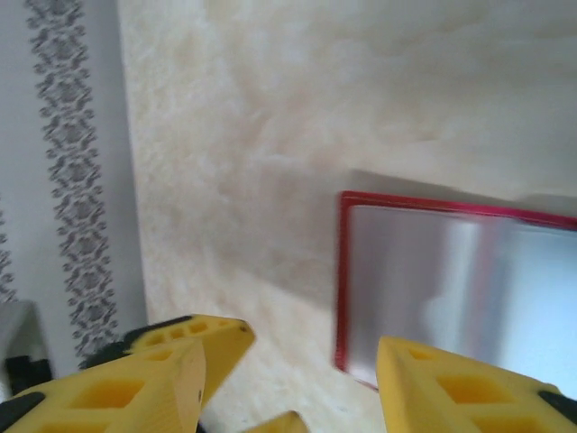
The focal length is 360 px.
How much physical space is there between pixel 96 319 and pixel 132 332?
48.0cm

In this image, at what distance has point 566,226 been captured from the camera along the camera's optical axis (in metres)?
0.122

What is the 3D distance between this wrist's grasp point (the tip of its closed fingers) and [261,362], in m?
0.231

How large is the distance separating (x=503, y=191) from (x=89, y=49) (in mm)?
606

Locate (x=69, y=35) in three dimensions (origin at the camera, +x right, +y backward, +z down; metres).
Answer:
(-0.322, -0.517, -0.272)

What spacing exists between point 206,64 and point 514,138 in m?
0.260

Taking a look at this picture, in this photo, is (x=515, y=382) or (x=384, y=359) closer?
(x=515, y=382)

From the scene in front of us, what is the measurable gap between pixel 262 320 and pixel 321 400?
78 mm

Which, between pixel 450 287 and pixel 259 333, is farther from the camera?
pixel 259 333

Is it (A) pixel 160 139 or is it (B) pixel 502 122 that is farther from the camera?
(A) pixel 160 139

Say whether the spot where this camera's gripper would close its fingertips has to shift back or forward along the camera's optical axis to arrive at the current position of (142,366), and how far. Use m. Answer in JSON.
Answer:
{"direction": "back", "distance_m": 0.020}

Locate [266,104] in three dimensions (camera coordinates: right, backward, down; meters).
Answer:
(-0.016, -0.250, -0.082)

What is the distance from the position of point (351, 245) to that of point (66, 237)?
52.2 cm

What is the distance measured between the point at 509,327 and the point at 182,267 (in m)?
0.357

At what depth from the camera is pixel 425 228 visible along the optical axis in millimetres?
166

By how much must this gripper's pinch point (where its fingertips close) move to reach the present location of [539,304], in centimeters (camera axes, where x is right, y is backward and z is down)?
(9.4, -3.8, -0.4)

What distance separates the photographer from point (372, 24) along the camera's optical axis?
17.3cm

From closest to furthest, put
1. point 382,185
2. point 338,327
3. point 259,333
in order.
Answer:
point 382,185
point 338,327
point 259,333

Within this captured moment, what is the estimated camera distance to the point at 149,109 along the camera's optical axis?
1.460 feet

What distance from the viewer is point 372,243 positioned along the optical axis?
0.192m

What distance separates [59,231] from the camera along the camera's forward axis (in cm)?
54.8

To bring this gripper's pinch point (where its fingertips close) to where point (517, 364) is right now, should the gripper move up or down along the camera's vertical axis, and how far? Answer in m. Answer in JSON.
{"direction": "down", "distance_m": 0.023}

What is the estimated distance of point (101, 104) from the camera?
1.817 feet

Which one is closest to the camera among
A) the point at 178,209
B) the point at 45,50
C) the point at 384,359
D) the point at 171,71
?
the point at 384,359

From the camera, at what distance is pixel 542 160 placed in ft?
0.411

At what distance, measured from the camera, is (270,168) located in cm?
25.7

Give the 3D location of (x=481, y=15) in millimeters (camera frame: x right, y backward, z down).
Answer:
(74, -134, -78)
